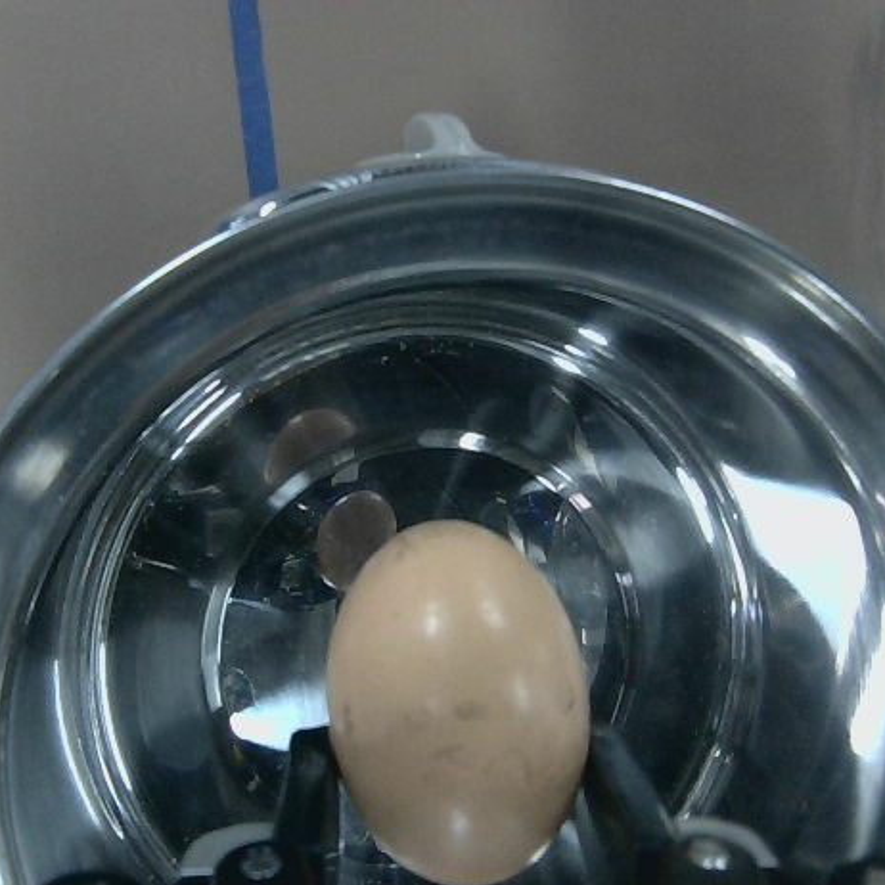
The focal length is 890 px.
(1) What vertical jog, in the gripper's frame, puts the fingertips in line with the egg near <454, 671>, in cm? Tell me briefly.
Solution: 2.6 centimeters up in the tool frame.
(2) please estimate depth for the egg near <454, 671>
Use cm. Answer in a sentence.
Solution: It's roughly 14.1 centimeters from the lens.
